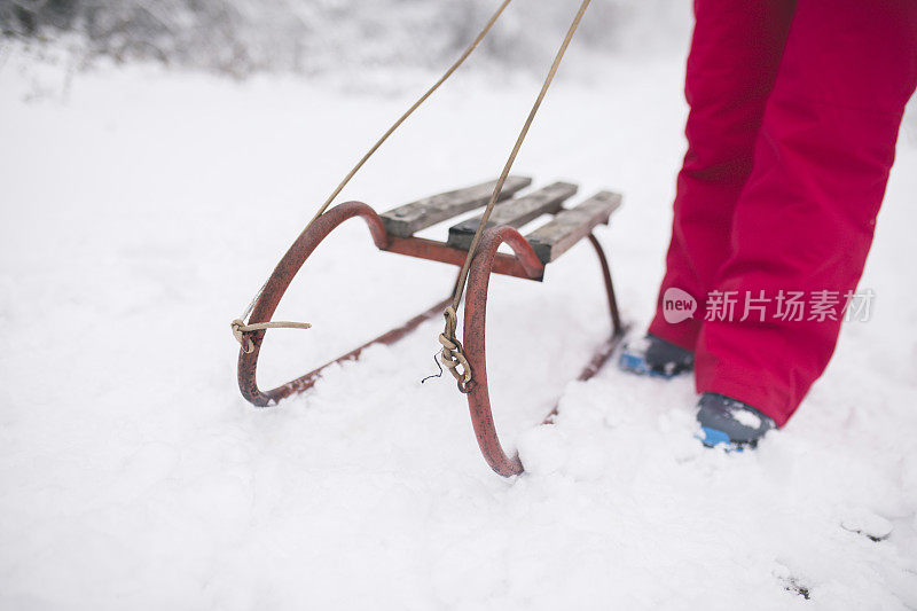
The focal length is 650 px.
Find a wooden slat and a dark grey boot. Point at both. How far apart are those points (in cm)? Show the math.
Wooden slat: at (446, 206), depth ≈ 103.1 cm
Dark grey boot: at (655, 358), depth ≈ 113.3 cm
Difference across the image ≈ 43.6 cm
Depth difference = 113.3 - 103.1 = 10.2 cm
Total distance = sqrt(difference across the image^2 + depth difference^2) = sqrt(43.6^2 + 10.2^2) = 44.8 cm
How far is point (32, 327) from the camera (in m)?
1.03
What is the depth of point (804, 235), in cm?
89.5
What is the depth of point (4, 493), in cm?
73.0
